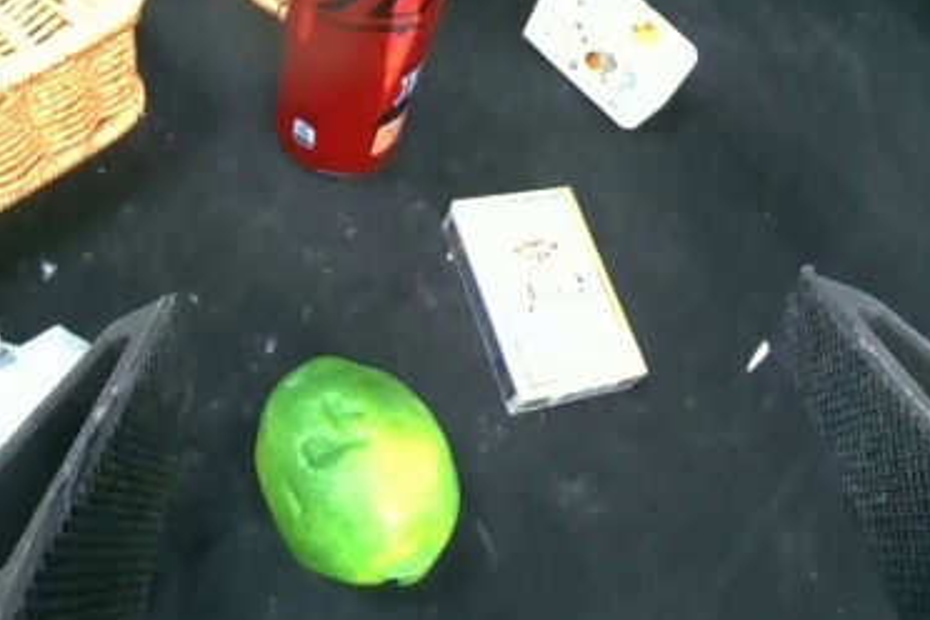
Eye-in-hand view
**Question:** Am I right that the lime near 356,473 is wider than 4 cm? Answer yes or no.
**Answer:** yes

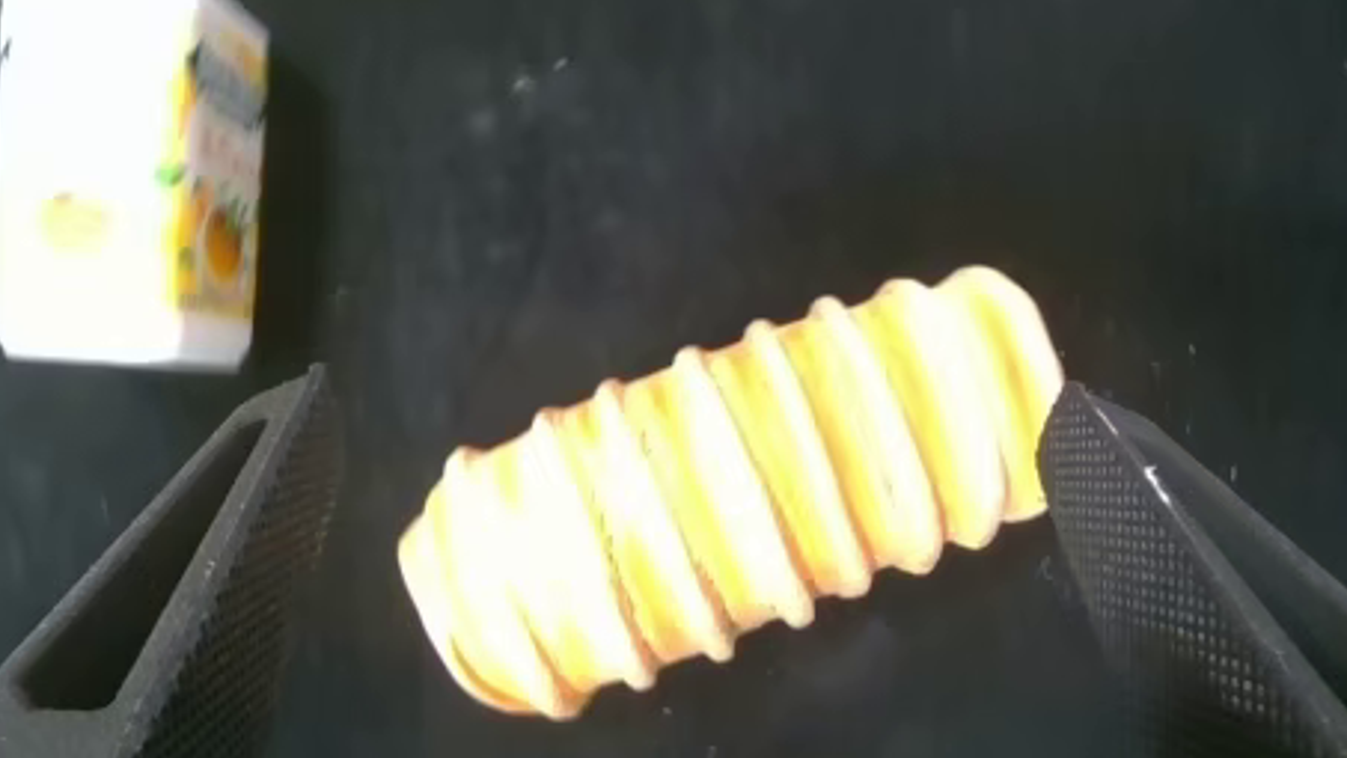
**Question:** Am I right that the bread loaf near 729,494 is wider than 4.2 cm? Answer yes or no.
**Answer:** yes

